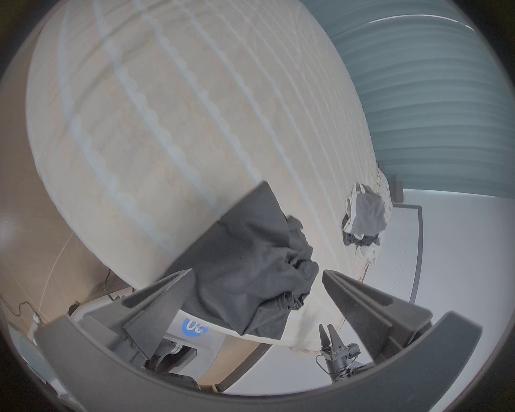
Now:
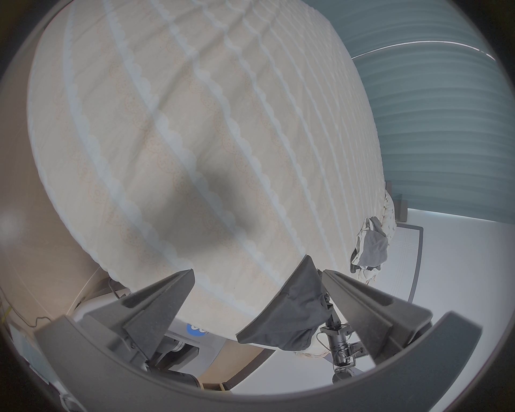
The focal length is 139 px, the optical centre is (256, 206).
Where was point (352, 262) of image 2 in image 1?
[345, 229]
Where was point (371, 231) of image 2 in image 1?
[362, 193]
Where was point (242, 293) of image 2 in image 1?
[148, 203]
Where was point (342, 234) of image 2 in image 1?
[324, 184]
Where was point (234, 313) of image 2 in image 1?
[137, 238]
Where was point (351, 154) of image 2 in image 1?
[323, 100]
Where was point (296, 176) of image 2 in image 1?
[234, 83]
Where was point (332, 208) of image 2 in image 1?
[300, 139]
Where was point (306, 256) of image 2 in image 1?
[263, 183]
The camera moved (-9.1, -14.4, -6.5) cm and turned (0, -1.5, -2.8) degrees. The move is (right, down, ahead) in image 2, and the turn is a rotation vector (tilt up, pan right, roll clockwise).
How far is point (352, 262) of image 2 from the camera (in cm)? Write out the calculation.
Same point in image 1: (345, 229)
Lens distortion: too large to triangulate
Depth by eye ≈ 50.1 cm
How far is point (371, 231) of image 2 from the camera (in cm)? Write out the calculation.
Same point in image 1: (362, 193)
Lens distortion: too large to triangulate
Depth by eye ≈ 52.4 cm
